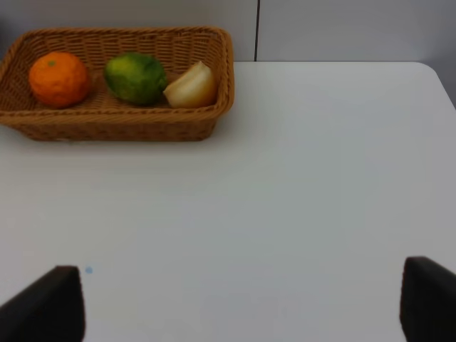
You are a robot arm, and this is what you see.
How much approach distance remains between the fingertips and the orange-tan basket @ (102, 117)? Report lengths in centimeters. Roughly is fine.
37
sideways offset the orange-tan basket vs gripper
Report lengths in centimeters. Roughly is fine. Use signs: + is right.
-14
